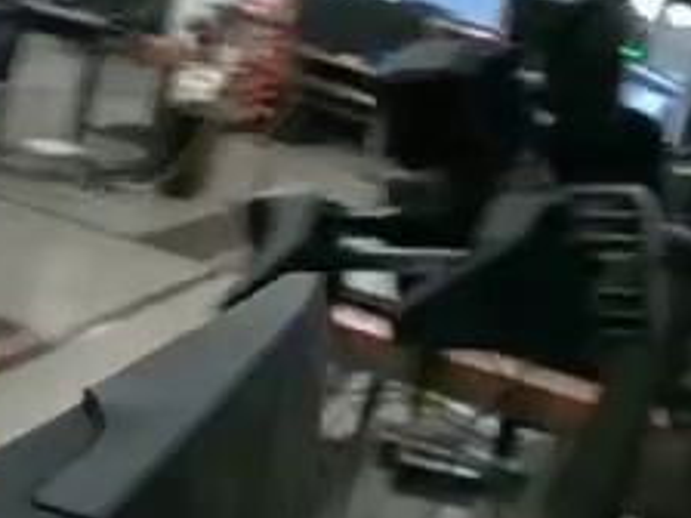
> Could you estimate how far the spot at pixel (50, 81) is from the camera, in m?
It's roughly 5.723 m from the lens.
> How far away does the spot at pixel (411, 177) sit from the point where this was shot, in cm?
42.3 cm from the camera.
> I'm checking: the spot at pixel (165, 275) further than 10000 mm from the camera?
No
